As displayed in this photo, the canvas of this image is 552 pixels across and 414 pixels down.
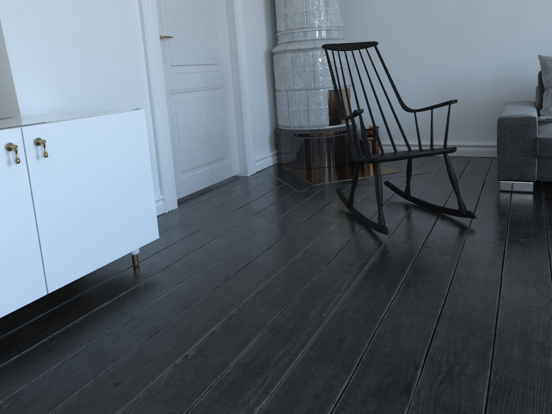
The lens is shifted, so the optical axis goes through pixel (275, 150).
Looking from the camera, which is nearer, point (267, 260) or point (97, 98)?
point (267, 260)

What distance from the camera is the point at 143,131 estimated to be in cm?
214

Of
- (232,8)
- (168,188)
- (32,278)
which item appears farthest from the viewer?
(232,8)

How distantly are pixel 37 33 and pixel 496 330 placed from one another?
231cm

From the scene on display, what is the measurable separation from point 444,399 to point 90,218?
1.40 m

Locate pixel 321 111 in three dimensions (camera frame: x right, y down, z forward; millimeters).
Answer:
(385, -334, 4058)

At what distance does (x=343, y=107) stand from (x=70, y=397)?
80.2 inches

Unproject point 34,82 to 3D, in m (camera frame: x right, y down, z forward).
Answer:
(-1.16, -0.33, 2.27)

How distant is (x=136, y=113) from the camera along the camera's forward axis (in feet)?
6.90

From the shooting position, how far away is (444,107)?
4187mm

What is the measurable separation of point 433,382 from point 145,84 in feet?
7.57

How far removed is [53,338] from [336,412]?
1.03 metres

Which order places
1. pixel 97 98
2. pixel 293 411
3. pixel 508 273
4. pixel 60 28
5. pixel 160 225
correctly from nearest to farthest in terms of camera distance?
1. pixel 293 411
2. pixel 508 273
3. pixel 60 28
4. pixel 97 98
5. pixel 160 225

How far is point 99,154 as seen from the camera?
1927mm

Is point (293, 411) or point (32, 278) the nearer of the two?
point (293, 411)

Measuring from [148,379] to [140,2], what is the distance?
2192 millimetres

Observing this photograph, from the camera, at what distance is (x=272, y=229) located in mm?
2609

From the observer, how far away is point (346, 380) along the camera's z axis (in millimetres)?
1323

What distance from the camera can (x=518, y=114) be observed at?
296 cm

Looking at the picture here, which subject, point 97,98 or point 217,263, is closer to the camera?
point 217,263

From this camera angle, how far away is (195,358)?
147cm

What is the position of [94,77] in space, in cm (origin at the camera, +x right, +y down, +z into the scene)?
(-99, -40, 259)

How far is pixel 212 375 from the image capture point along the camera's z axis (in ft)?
4.55
